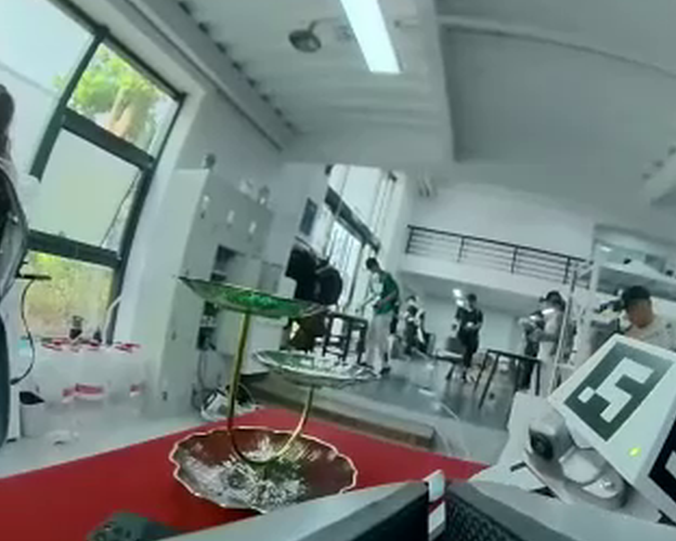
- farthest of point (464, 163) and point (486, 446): point (464, 163)
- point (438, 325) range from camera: 4.53 m
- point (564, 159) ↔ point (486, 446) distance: 2.81 m
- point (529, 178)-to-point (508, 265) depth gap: 1.55 m
